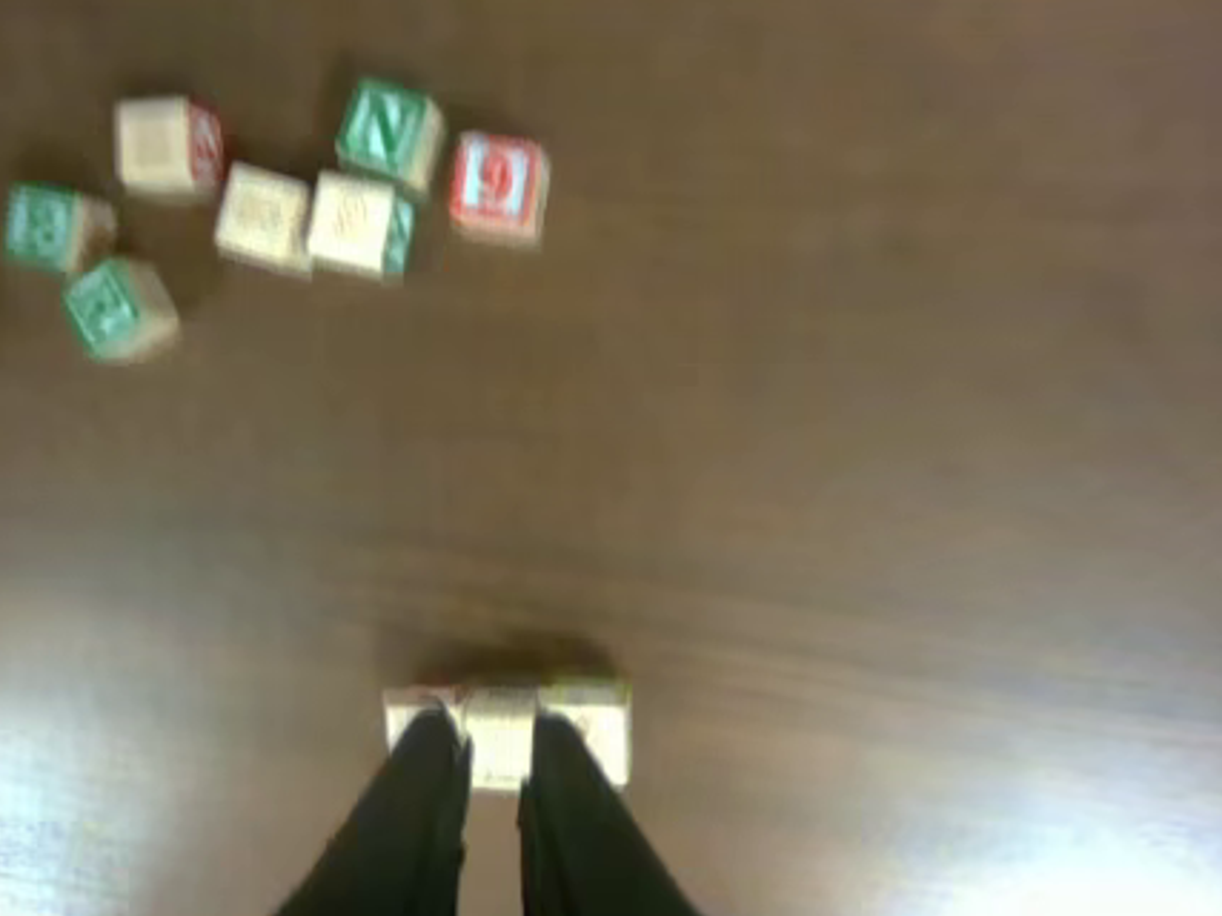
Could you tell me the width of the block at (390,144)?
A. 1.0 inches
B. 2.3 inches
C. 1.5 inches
C. 1.5 inches
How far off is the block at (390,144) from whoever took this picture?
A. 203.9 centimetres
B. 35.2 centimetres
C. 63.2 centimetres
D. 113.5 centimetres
B. 35.2 centimetres
